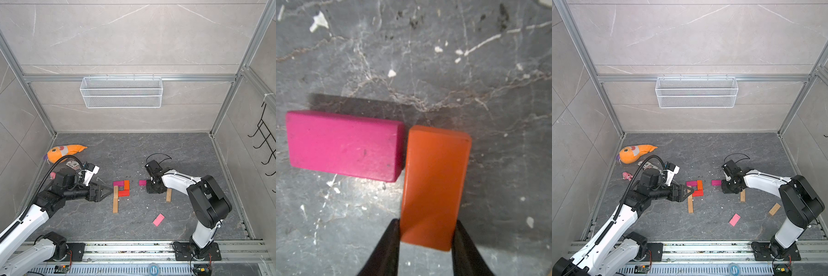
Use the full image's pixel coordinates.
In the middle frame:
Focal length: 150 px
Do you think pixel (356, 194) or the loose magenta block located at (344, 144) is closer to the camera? the loose magenta block located at (344, 144)
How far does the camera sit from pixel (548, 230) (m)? 0.086 m
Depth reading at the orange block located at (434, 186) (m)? 0.076 m
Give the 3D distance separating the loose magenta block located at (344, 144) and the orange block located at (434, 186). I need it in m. 0.050 m
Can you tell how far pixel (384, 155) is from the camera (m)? 0.080 m
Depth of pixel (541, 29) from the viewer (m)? 0.068 m
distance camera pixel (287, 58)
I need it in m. 0.097 m
